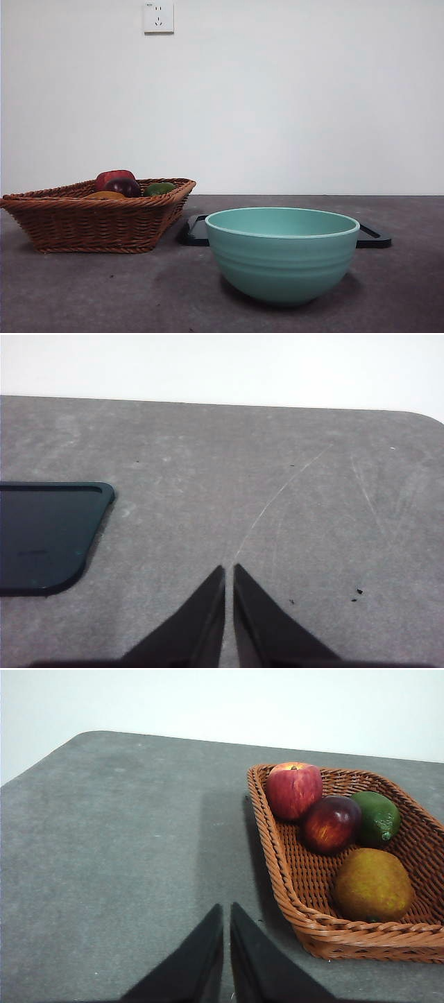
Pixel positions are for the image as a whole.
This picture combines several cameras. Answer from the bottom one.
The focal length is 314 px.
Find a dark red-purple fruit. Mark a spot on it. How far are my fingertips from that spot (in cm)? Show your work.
Where the fingertips would meet: pixel (229, 912), depth ≈ 12.3 cm
Dark red-purple fruit: pixel (330, 822), depth ≈ 32.4 cm
Ahead = object depth - fingertip depth = 32.4 - 12.3 = 20.1 cm
Right of the fingertips ≈ 10.5 cm
Down from the fingertips ≈ -4.4 cm
Distance = sqrt(ahead^2 + right^2 + down^2) = sqrt(20.1^2 + 10.5^2 + (-4.4)^2) = 23.1 cm
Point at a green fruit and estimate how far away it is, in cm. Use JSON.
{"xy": [377, 817], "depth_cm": 34.6}
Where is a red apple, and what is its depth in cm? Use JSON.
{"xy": [293, 788], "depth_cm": 36.7}
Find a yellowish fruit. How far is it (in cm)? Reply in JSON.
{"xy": [372, 885], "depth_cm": 25.0}
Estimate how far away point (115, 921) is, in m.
0.260
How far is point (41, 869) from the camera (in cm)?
30.2
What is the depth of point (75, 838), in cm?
35.0
